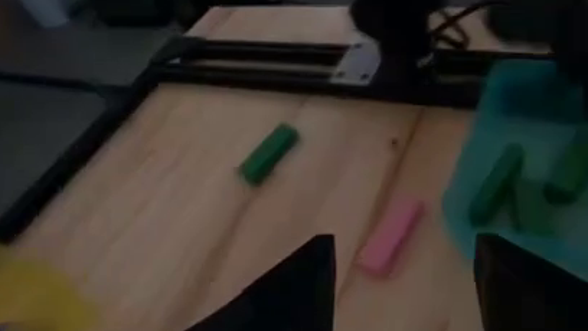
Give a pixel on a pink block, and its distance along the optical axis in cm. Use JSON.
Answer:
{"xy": [392, 233], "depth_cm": 38.1}

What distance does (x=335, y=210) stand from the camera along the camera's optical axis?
433mm

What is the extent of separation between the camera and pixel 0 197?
2.21 meters

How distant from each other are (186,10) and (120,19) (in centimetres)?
56.9

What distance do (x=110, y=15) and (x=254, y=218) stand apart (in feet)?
9.38

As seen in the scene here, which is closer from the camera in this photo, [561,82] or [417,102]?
[561,82]

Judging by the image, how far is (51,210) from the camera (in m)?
0.58

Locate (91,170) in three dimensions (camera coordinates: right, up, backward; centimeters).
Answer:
(-24.2, -0.7, -60.6)

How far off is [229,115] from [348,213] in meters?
0.23

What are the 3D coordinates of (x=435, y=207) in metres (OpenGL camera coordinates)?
(0.125, -0.037, -0.396)

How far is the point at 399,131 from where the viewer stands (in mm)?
471

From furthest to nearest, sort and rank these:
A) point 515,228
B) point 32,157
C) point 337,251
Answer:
1. point 32,157
2. point 337,251
3. point 515,228

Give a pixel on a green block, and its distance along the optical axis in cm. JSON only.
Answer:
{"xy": [268, 154], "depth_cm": 49.4}

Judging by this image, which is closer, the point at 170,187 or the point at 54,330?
the point at 54,330

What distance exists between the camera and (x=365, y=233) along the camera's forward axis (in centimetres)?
40.5

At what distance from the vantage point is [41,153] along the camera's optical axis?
2.34 m

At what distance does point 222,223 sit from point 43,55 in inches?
119.62

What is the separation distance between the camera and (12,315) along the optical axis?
0.48m

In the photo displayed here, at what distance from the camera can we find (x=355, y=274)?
0.38 metres
